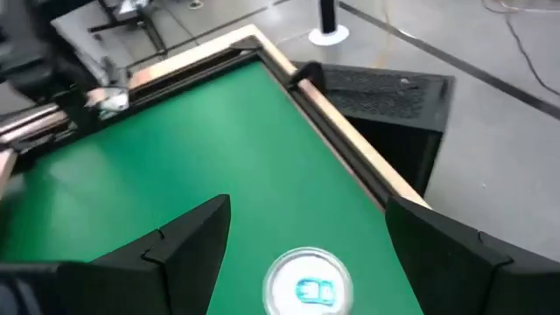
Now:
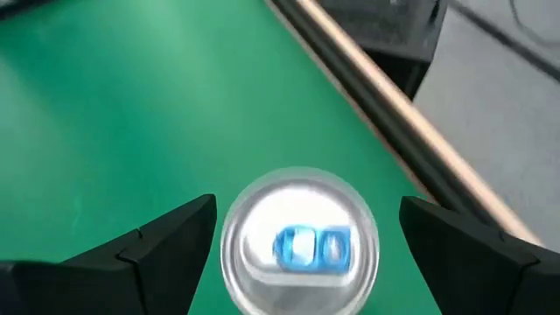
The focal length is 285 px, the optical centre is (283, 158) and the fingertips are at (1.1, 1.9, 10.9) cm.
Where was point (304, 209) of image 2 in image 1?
[311, 269]
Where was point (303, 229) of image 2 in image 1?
[311, 281]
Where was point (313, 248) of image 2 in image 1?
[317, 291]
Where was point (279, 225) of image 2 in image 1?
[298, 277]
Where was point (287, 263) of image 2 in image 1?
[301, 298]
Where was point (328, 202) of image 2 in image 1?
[325, 265]
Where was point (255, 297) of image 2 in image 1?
out of view
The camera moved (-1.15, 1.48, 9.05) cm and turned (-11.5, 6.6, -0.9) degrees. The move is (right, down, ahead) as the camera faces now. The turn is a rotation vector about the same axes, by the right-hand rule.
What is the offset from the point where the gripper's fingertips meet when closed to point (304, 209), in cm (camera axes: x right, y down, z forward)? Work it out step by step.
Match in image 1: (311, 269)
Lens distortion: small
With the camera's turn undone = (311, 269) rotated by (11.5, -6.6, 0.9) degrees = (276, 207)
Disparity in x = 276 - 304 = -28 px
Pixels from centre = 276 - 283 = -7 px
Depth = (focal length · move right - pixels from centre · move ahead) / disparity = (285 · (-1.15) - (-7) · 9.05) / (-28) = (-327.75 - (-63.35)) / (-28) = -264.4 / (-28) = 9.4 cm
Right of the camera = (x - centre x) · depth / focal length = (304 - 283) · 9.4 / 285 = 0.7 cm
Down from the camera = (y - centre y) · depth / focal length = (209 - 158) · 9.4 / 285 = 1.7 cm
From the fingertips = (right, down, depth) - fingertips = (0.7, 1.7, 9.4) - (1.1, 1.9, 10.9) = (-0.4, -0.2, -1.5) cm
Between the fingers? yes
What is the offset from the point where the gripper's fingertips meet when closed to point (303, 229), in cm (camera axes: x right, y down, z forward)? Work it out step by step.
Match in image 1: (311, 281)
Lens distortion: small
With the camera's turn undone = (311, 281) rotated by (11.5, -6.6, 0.9) degrees = (276, 218)
Disparity in x = 276 - 303 = -27 px
Pixels from centre = 276 - 283 = -7 px
Depth = (focal length · move right - pixels from centre · move ahead) / disparity = (285 · (-1.15) - (-7) · 9.05) / (-27) = (-327.75 - (-63.35)) / (-27) = -264.4 / (-27) = 9.8 cm
Right of the camera = (x - centre x) · depth / focal length = (303 - 283) · 9.8 / 285 = 0.7 cm
Down from the camera = (y - centre y) · depth / focal length = (229 - 158) · 9.8 / 285 = 2.4 cm
From the fingertips = (right, down, depth) - fingertips = (0.7, 2.4, 9.8) - (1.1, 1.9, 10.9) = (-0.4, 0.5, -1.1) cm
Between the fingers? yes
